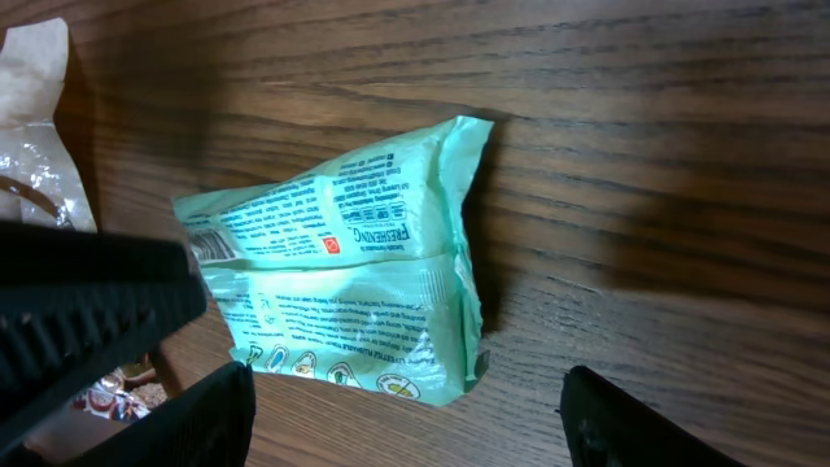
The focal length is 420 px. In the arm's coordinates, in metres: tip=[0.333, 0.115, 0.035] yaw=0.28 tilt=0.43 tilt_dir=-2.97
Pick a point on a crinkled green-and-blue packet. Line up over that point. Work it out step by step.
Crinkled green-and-blue packet: at (332, 251)
Going straight down, the gripper lands at: (436, 346)
Error right in the image ≈ -0.036 m
Error up in the image ≈ 0.017 m
Image right, in the arm's axes = (cos(yaw), sin(yaw)) = (cos(0.28), sin(0.28)) = (0.961, 0.276)
Image up, in the arm's axes = (-sin(yaw), cos(yaw)) = (-0.276, 0.961)
Move = error right · image right + error up · image up = -0.036 · (0.961, 0.276) + 0.017 · (-0.276, 0.961) = (-0.039, 0.006) m
Target = tip + move = (0.333, 0.115) + (-0.039, 0.006) = (0.294, 0.121) m
Distance to move = √((-0.039)² + 0.006²) = 0.039 m
Lined up to begin with (within 0.02 m)? 0.039 ≥ 0.02, so no
